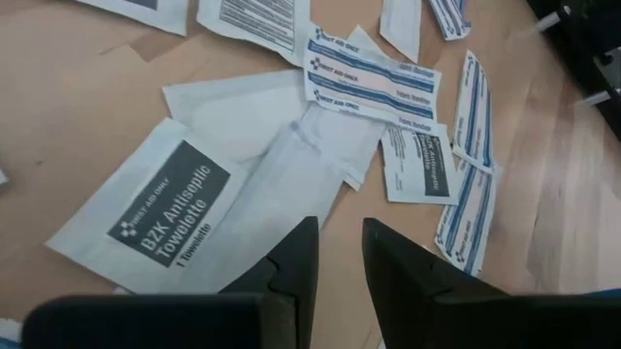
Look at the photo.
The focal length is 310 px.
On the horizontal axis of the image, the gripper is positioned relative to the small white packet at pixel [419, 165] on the left.
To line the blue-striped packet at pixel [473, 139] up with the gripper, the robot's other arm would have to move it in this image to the left.
